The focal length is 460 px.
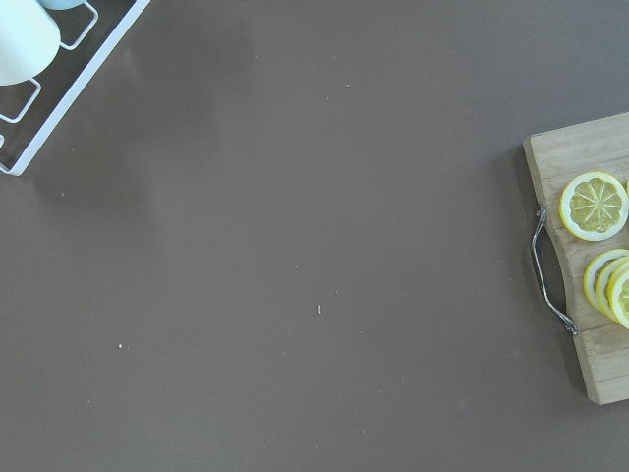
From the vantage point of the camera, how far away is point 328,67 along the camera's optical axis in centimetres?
42.5

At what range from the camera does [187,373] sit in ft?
1.372

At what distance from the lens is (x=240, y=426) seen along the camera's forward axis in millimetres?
414

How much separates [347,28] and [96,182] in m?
0.276

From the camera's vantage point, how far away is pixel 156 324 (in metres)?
0.422

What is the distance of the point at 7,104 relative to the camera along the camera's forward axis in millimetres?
437

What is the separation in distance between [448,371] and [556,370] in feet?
0.311

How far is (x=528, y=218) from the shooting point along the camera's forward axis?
411mm

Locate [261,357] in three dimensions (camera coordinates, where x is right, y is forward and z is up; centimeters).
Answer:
(-4.8, 41.6, -10.8)

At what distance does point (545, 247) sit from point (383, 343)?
16.8cm

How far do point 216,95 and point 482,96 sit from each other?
0.245 metres

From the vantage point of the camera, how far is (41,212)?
0.432m

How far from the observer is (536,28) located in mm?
418

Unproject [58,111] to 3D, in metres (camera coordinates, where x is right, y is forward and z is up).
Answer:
(-0.245, 0.435, 0.121)

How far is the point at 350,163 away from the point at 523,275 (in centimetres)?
18.5

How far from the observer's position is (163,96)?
0.431 m

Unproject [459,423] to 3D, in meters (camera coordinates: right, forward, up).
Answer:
(0.128, 0.406, -0.164)

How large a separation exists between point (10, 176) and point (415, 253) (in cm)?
38.9
